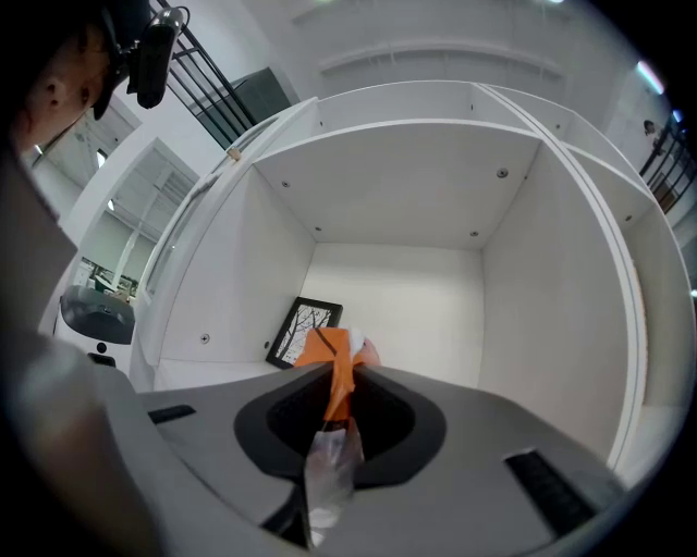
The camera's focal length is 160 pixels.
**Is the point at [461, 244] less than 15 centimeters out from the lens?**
no

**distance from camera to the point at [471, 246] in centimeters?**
26.8 centimeters

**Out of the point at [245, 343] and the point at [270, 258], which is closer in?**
the point at [245, 343]

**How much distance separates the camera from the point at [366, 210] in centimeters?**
26.3 centimeters

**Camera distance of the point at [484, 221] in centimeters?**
20.8 centimeters

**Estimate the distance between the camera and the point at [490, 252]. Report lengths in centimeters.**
23.3 centimeters

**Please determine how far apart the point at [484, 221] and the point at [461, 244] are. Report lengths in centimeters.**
7.0 centimeters

